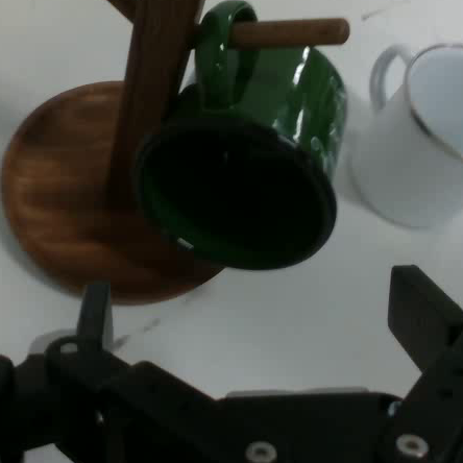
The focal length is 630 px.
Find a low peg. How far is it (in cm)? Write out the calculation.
Pixel: (286, 33)
Edge pixels: (230, 35), (349, 31)
Size in the image = √((349 − 230)² + (35 − 31)²) = 119 px
True size ≈ 4.4 cm
Distance = focal length × true size ÷ size in the image = 630 × 4.4 ÷ 119 = 23.3 cm
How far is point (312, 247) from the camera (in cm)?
27.8
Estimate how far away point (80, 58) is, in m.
0.418
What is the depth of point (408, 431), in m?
0.097
